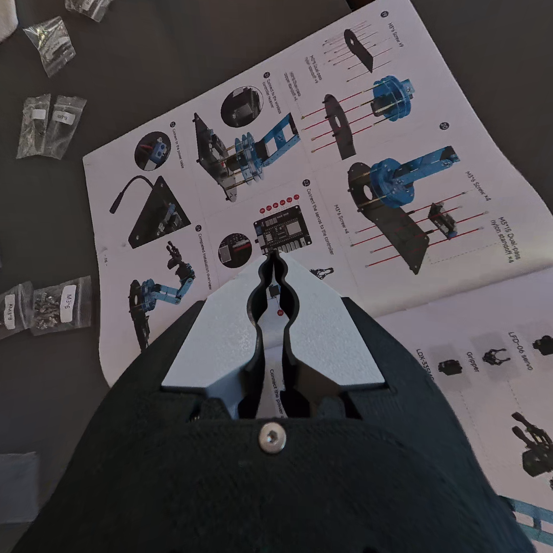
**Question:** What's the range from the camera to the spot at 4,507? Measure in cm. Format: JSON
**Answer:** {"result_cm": 17.6}

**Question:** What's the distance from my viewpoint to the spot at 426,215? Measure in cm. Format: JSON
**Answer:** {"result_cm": 13.1}

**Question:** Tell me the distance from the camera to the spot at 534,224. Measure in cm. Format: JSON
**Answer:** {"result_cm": 11.9}

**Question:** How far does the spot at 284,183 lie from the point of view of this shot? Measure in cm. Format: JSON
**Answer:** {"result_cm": 16.0}

